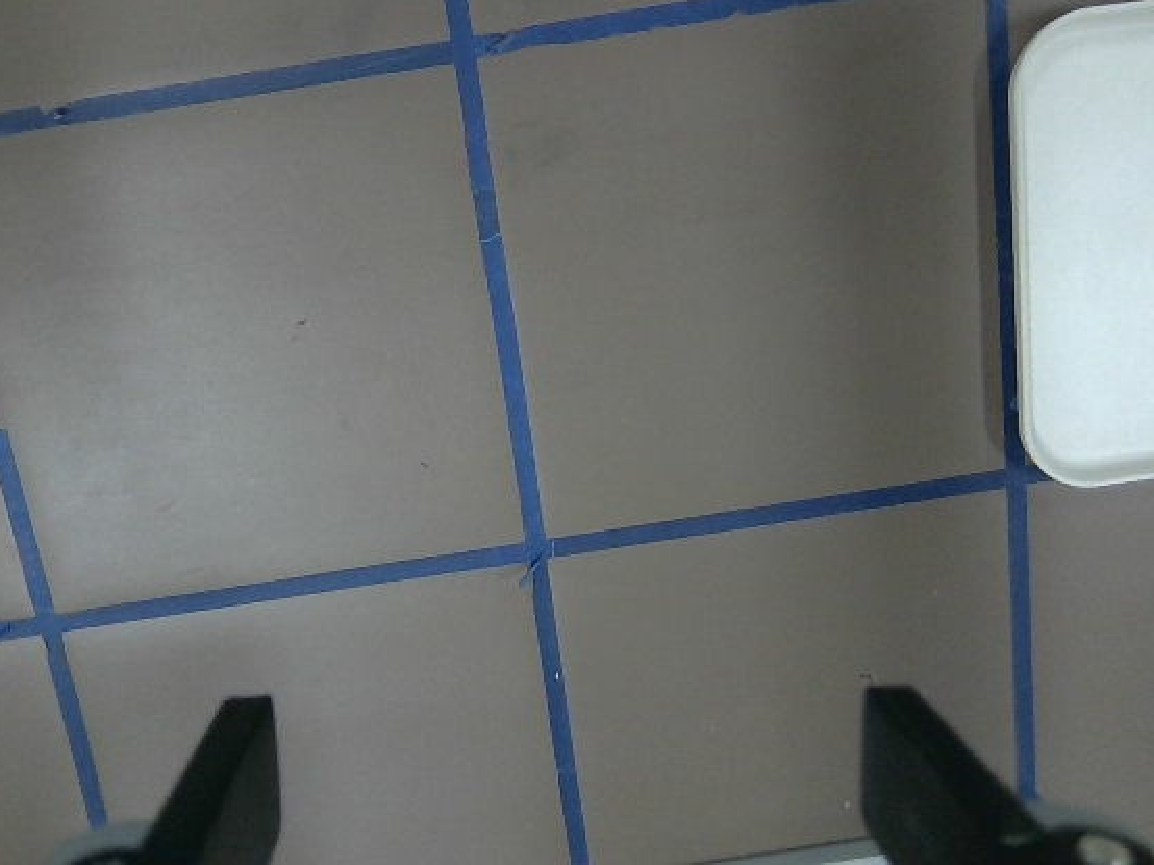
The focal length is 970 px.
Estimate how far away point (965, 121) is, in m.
0.444
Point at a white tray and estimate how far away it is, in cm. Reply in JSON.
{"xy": [1082, 84], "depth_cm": 43.9}
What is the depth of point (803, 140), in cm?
44.4
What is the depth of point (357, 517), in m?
0.476
